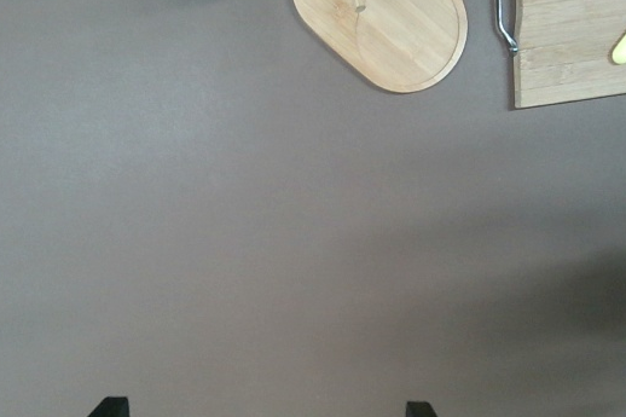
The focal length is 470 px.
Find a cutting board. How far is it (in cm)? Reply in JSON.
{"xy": [405, 40], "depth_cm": 53.7}
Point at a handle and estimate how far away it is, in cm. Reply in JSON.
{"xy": [513, 45], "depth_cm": 53.6}
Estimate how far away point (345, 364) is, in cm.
64.8
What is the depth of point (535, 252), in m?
0.609
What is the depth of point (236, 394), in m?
0.660
